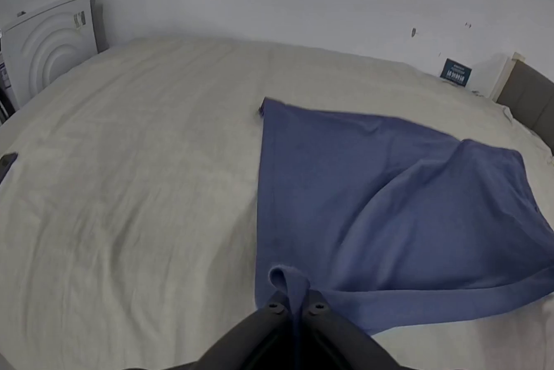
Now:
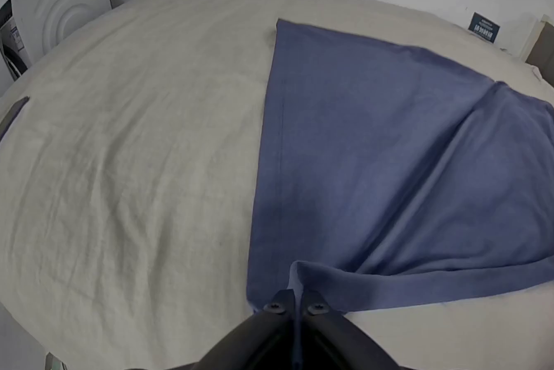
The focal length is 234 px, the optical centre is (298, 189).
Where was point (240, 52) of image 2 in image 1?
[224, 142]
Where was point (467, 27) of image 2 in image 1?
[439, 75]
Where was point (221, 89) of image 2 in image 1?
[209, 190]
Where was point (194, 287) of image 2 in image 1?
out of view
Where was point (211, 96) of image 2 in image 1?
[200, 198]
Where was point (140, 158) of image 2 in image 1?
[143, 262]
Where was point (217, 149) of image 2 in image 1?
[212, 258]
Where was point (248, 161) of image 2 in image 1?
[240, 272]
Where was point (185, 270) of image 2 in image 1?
hidden
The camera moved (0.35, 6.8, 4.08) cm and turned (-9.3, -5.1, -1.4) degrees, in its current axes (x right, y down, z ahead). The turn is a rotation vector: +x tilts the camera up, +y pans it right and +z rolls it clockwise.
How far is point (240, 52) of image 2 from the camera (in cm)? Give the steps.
Same point in image 1: (224, 142)
Lens distortion: too large to triangulate
Estimated depth ≈ 29.5 cm
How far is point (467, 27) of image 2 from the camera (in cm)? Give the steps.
Same point in image 1: (439, 75)
Lens distortion: too large to triangulate
Estimated depth ≈ 75.3 cm
